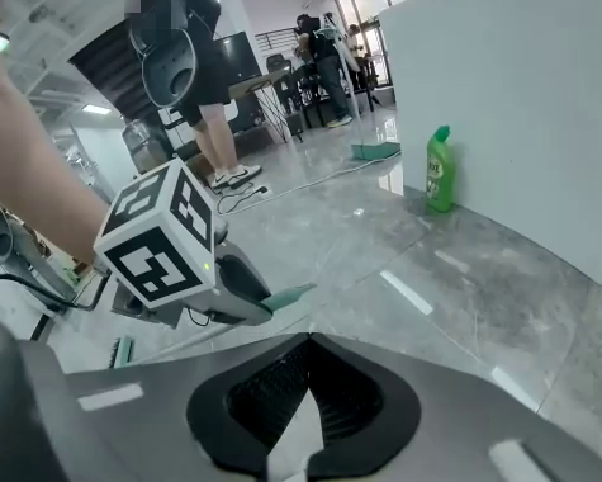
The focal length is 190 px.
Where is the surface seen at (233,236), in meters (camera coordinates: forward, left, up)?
(0.750, 0.271, 0.019)

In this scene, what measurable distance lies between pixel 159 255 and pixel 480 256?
1.725 ft

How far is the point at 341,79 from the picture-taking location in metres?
1.901

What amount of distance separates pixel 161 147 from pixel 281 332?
3.575 m

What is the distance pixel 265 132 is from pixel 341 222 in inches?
93.74

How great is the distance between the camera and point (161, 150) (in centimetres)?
254.7

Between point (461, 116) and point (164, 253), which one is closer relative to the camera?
point (164, 253)

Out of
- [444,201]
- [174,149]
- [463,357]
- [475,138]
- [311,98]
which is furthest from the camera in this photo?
[174,149]

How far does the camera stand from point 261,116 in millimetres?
2547

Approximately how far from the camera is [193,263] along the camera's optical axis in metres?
0.119

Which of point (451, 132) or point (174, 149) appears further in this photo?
point (174, 149)

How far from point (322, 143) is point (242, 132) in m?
1.528

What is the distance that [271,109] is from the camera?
2282 millimetres

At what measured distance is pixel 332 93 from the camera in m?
1.984

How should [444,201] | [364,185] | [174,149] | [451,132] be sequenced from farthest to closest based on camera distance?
[174,149]
[364,185]
[444,201]
[451,132]

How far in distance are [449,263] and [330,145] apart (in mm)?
1326

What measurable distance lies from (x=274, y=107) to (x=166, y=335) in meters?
2.755

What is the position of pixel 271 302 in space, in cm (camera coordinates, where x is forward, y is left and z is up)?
(22.4, 3.6, -7.4)

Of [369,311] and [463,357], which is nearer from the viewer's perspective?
[463,357]

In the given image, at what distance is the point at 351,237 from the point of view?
50.9 centimetres

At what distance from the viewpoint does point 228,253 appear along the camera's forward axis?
8.49 inches

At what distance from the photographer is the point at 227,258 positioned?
21.2 centimetres

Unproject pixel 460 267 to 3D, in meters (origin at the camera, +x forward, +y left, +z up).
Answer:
(0.322, -0.334, -0.053)
